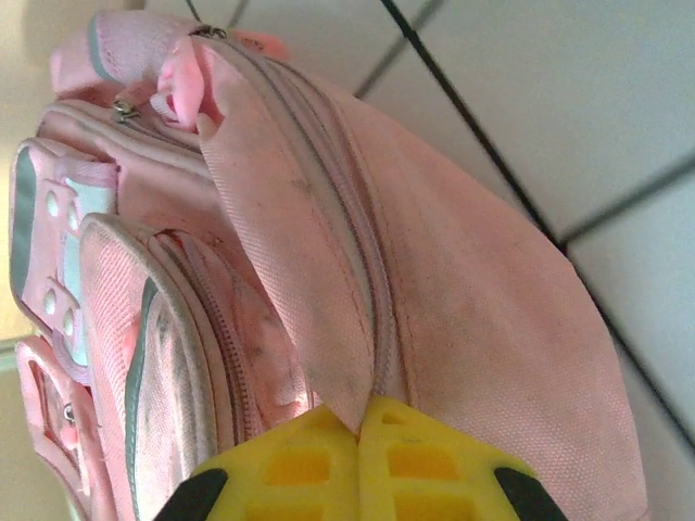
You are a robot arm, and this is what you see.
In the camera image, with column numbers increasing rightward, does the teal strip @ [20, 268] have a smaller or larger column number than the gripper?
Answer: smaller
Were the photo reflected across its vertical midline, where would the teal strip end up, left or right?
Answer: right
